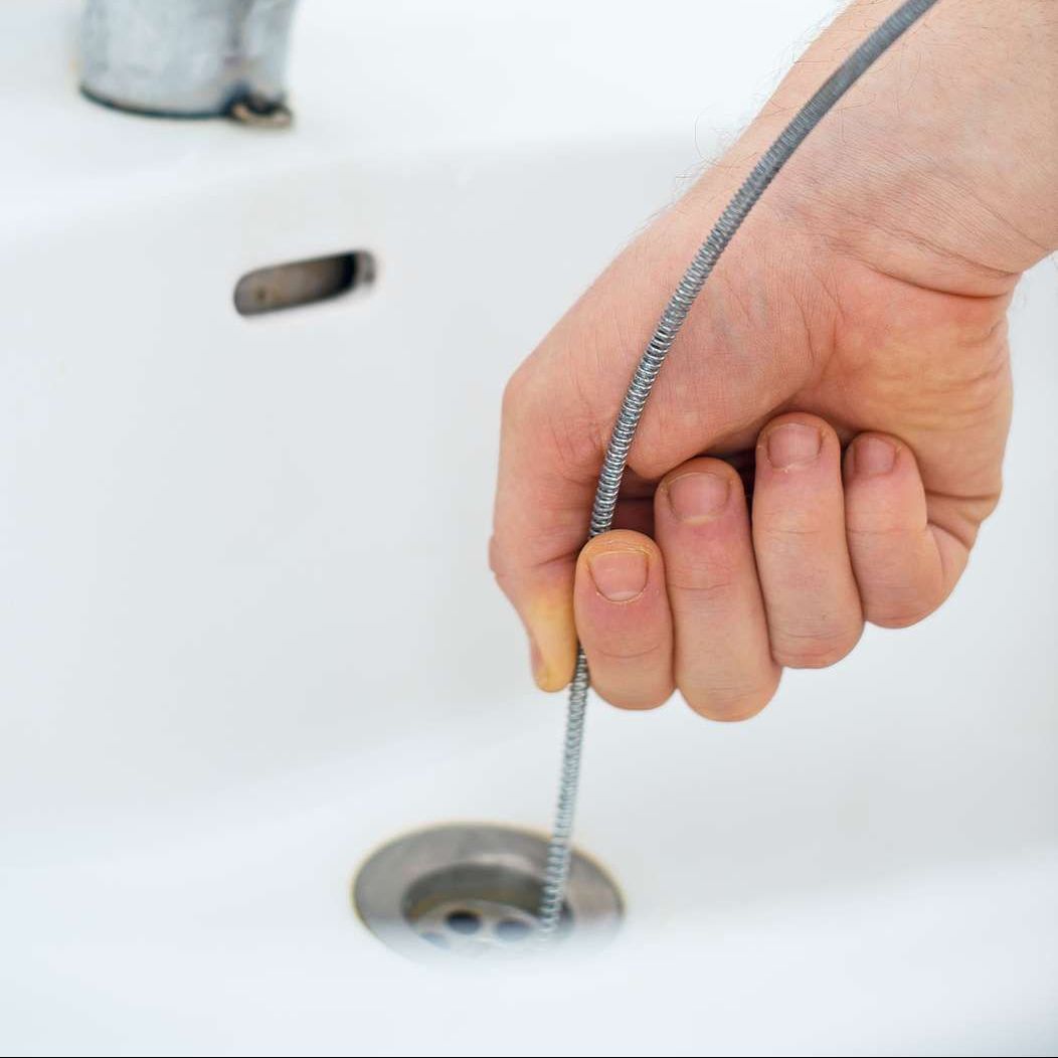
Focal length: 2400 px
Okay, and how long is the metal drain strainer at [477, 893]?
66 mm.

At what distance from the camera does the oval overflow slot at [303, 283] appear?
580 mm.

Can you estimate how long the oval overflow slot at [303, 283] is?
35 mm.

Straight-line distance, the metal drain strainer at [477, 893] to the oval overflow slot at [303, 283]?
160 mm.

